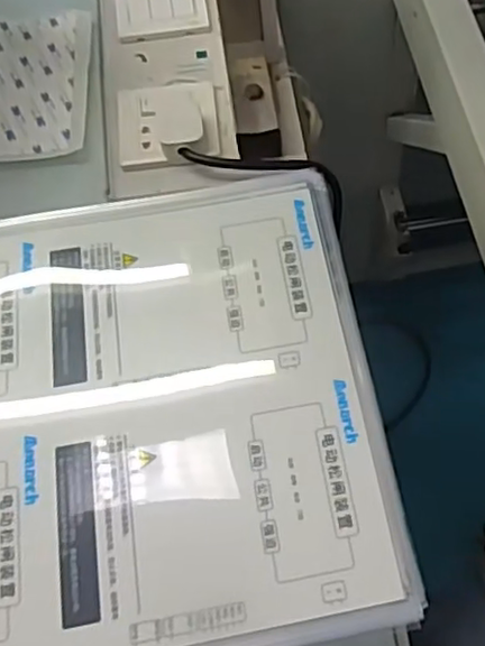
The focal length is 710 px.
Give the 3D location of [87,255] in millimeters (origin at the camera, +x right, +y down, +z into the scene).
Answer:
(-100, -45, 485)

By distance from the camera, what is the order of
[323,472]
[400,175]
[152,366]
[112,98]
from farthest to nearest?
1. [400,175]
2. [112,98]
3. [152,366]
4. [323,472]

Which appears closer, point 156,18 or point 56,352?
point 56,352

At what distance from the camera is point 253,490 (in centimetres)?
40.2

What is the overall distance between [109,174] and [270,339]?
0.26m

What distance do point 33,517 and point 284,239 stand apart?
8.90 inches

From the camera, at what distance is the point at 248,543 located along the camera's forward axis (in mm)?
390

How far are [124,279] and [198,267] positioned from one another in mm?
48

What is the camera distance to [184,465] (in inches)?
16.35

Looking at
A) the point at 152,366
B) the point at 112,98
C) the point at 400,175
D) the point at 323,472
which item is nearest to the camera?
the point at 323,472

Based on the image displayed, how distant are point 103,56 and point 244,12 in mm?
146

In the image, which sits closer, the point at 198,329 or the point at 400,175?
the point at 198,329

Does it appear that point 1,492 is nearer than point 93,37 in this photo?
Yes

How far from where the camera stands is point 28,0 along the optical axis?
2.503ft

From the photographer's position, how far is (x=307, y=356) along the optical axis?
436 mm

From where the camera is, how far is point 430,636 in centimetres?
53.8

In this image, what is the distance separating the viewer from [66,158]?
0.63 m

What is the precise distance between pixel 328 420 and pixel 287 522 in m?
0.06

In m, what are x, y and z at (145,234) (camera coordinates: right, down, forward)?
(-0.063, -0.059, 0.490)

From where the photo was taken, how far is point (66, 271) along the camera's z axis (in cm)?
47.9

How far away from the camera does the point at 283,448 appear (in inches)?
16.19

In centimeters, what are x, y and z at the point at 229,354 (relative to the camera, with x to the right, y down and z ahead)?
(-0.7, 2.0, 44.3)

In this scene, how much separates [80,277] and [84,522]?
156 mm
